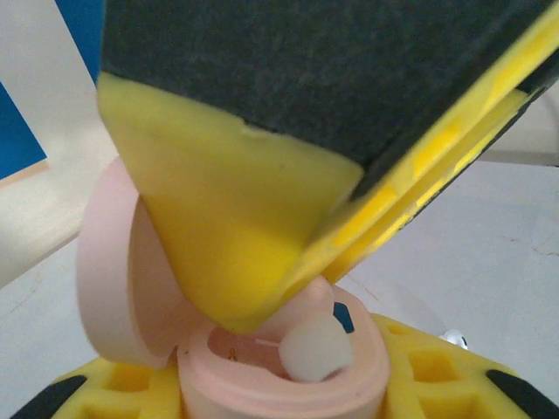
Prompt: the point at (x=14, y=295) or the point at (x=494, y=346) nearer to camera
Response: The point at (x=494, y=346)

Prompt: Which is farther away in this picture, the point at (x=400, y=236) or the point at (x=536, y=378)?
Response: The point at (x=400, y=236)

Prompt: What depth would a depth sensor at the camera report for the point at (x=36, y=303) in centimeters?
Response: 44.0 centimetres

